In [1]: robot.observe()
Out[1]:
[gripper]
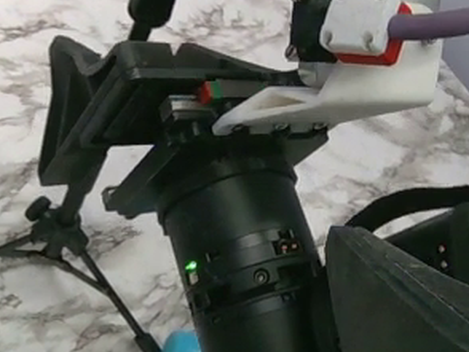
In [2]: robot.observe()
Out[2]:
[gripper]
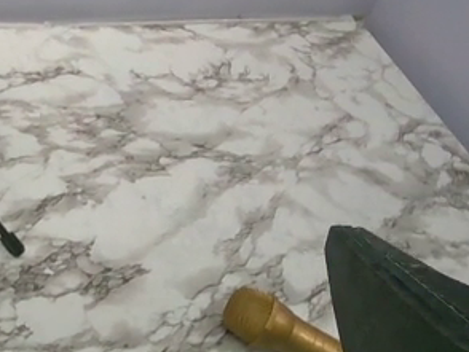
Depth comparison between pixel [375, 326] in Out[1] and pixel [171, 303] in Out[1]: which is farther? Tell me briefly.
The more distant is pixel [171, 303] in Out[1].
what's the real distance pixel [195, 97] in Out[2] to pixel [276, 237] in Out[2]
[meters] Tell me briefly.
Straight line: 0.200 m.
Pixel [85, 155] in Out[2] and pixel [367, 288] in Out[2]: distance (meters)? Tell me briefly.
Roughly 0.524 m in a straight line.
